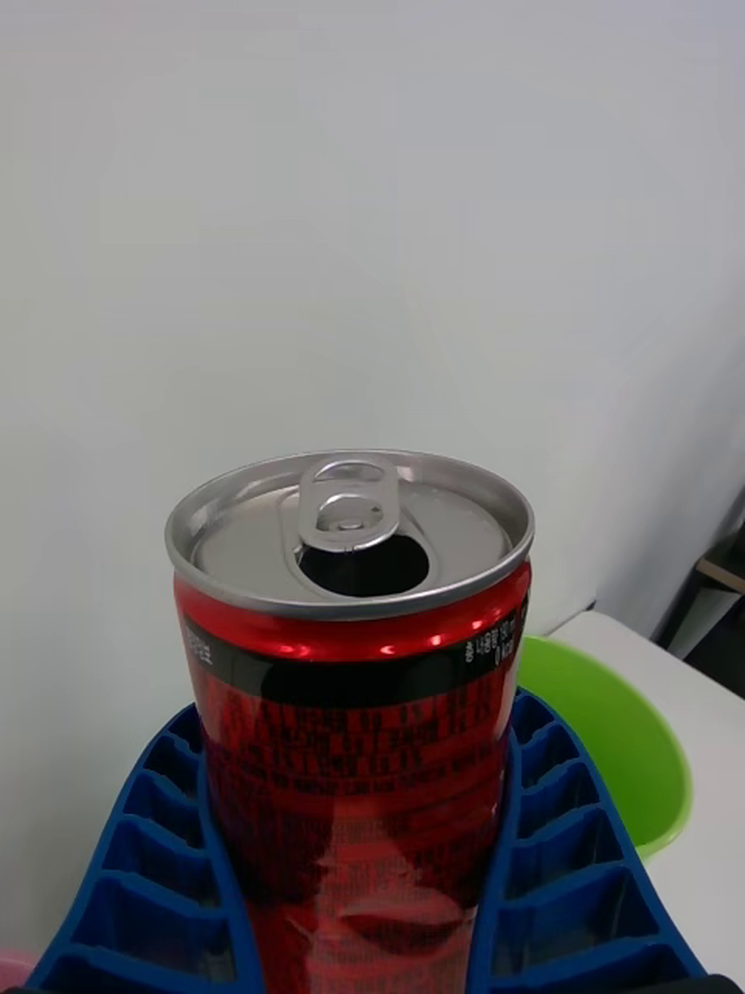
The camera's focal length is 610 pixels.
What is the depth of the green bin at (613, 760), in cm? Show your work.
Physical span ≈ 13.9 cm
Edge pixels: (548, 640), (680, 828)
Span in pixels = √((680 - 548)² + (828 - 640)²) = 230 px
Depth = focal length × physical span / span in pixels = 610 × 13.9 / 230 = 36.9 cm
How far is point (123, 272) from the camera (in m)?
0.222
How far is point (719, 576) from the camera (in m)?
1.374
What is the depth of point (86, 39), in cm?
18.3
